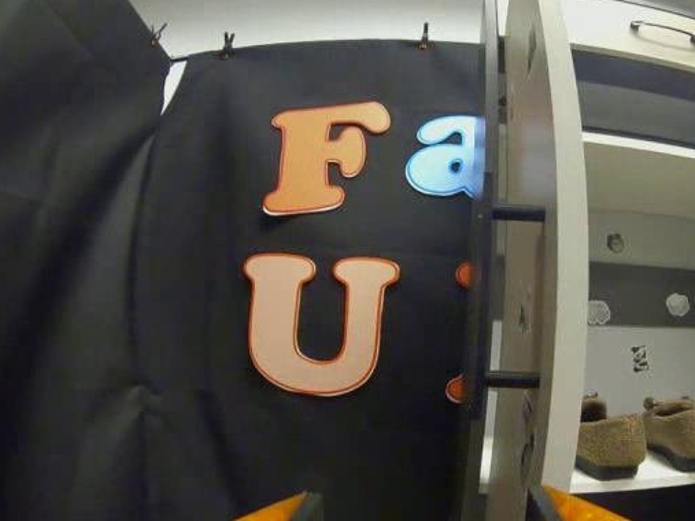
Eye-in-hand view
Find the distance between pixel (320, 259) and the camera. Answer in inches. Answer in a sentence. Along the camera's viewing axis, pixel (320, 259) is 35.0 in out.
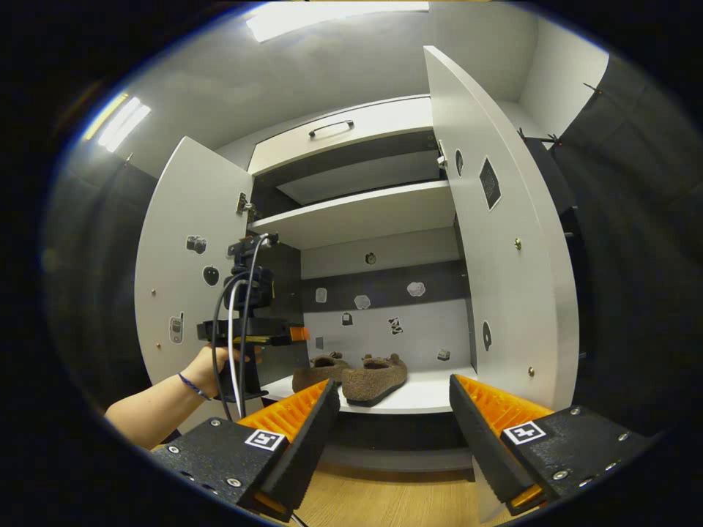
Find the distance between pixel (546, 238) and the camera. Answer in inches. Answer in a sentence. Along the camera's viewing axis, pixel (546, 238) is 3.6 in out.
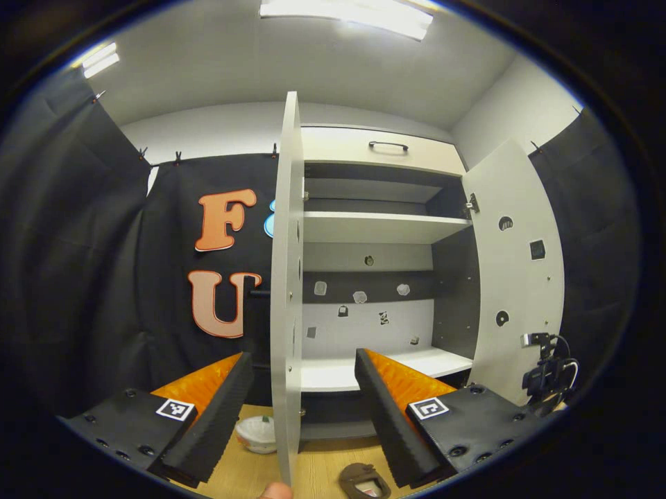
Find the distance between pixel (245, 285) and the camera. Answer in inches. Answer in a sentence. Along the camera's viewing axis, pixel (245, 285) is 32.8 in out.
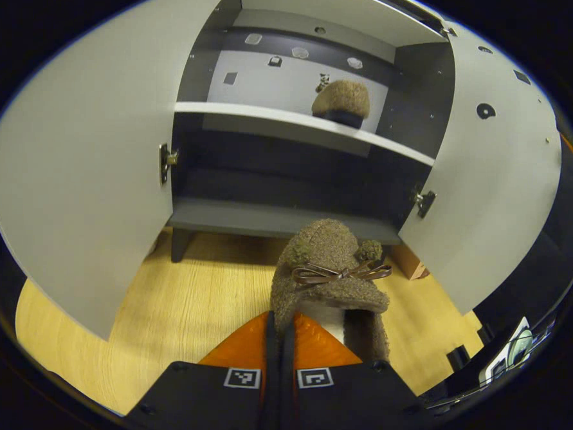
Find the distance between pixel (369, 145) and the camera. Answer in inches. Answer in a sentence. Along the camera's viewing axis, pixel (369, 145) is 20.4 in out.
